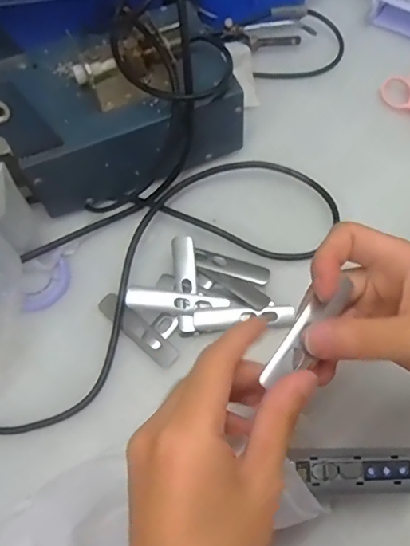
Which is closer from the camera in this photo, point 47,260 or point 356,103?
point 47,260

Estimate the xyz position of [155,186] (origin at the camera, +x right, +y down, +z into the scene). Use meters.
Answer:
(-0.041, -0.071, 0.447)

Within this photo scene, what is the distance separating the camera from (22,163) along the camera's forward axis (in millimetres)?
388

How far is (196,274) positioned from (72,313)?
10.1cm

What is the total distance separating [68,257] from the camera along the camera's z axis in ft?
1.40

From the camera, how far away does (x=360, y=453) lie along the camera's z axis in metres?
0.31

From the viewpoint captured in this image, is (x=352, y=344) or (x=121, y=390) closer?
(x=352, y=344)

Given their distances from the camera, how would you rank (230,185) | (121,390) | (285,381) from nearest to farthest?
(285,381) → (121,390) → (230,185)

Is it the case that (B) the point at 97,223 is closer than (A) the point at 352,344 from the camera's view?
No

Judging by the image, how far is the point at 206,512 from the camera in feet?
0.59

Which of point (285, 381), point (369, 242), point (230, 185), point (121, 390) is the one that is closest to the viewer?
point (285, 381)

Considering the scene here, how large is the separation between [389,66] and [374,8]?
5.9 cm

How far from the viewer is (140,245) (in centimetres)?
42.9

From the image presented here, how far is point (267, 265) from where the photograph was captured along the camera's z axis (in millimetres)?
413

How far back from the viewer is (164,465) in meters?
0.19

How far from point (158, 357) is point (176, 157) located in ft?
0.55

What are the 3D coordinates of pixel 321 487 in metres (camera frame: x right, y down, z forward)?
(0.072, 0.134, 0.293)

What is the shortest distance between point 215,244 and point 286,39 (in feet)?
0.77

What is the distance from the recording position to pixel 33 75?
0.43m

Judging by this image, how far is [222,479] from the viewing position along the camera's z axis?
0.607 feet

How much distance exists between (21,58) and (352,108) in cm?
28.7

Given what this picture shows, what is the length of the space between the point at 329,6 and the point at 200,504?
0.54 m

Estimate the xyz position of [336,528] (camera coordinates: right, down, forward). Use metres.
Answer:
(0.091, 0.177, 0.322)
